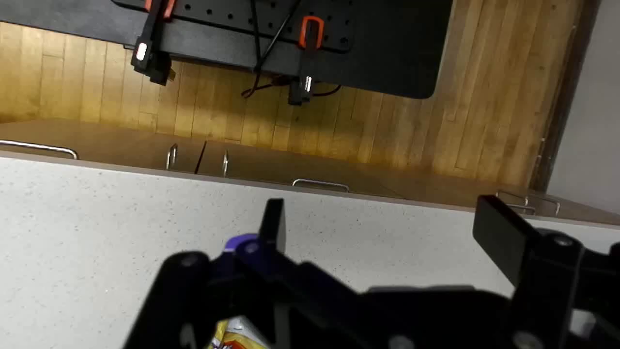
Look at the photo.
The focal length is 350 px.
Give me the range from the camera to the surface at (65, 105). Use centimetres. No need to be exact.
I'd estimate 115 centimeters.
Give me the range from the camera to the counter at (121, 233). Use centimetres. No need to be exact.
I'd estimate 44 centimeters.
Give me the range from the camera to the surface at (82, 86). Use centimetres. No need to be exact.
I'd estimate 115 centimeters.
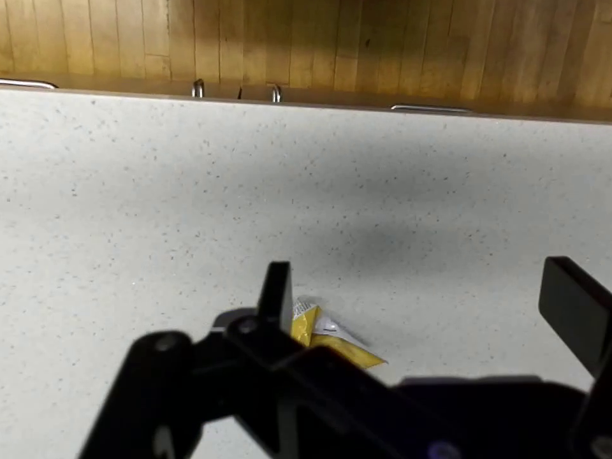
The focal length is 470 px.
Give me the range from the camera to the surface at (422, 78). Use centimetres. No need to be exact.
I'd estimate 122 centimeters.
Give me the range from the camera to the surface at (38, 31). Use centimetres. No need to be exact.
I'd estimate 109 centimeters.
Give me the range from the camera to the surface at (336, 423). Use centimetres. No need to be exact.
I'd estimate 8 centimeters.
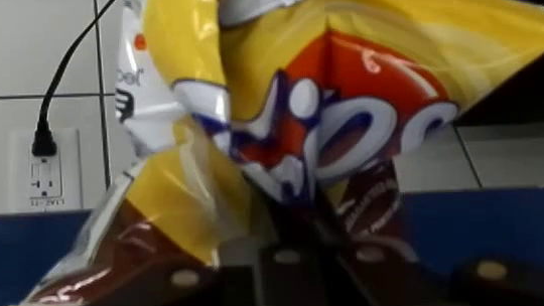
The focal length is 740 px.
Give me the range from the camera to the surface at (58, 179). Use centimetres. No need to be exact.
I'd estimate 76 centimeters.
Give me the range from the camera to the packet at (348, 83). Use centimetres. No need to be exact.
I'd estimate 15 centimeters.
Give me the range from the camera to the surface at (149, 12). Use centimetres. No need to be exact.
I'd estimate 15 centimeters.
